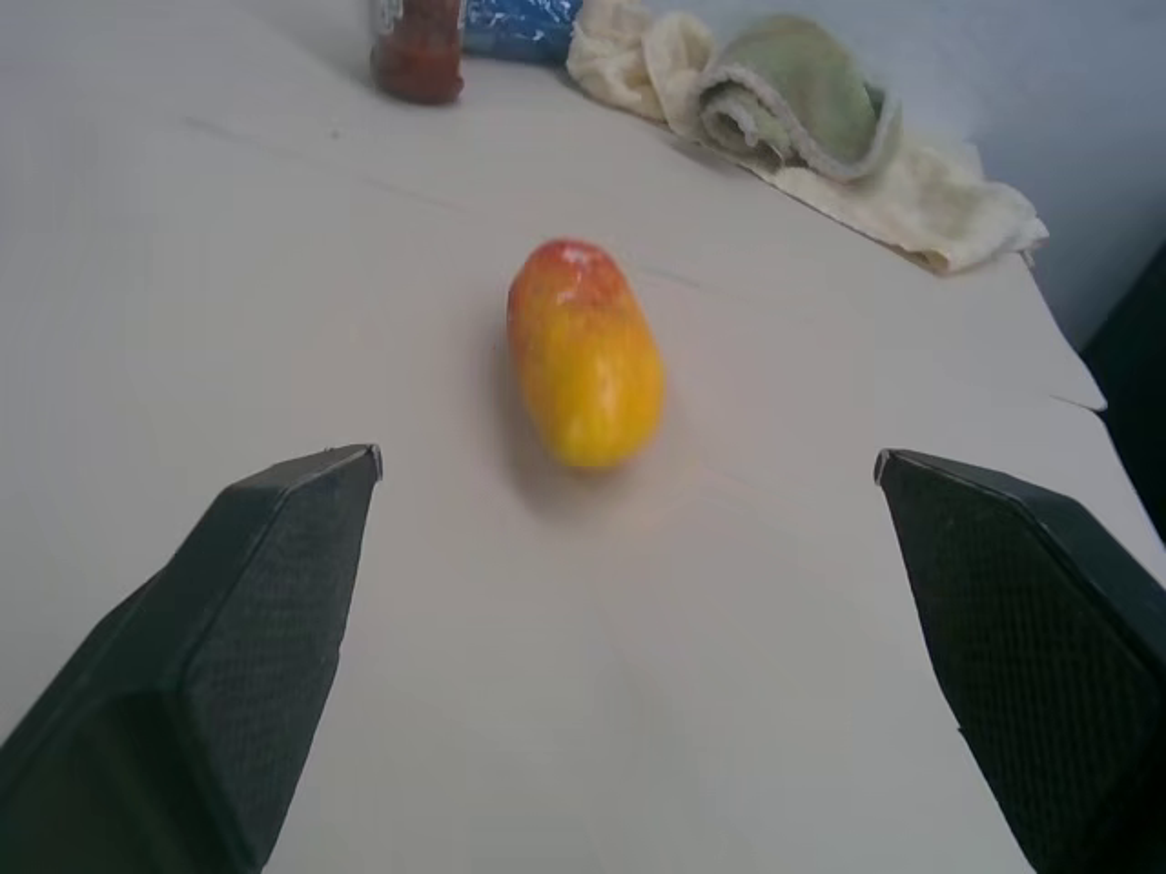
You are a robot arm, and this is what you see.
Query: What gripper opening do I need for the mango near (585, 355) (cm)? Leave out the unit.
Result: 4.9
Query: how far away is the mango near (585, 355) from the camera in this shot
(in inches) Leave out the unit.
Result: 9.5
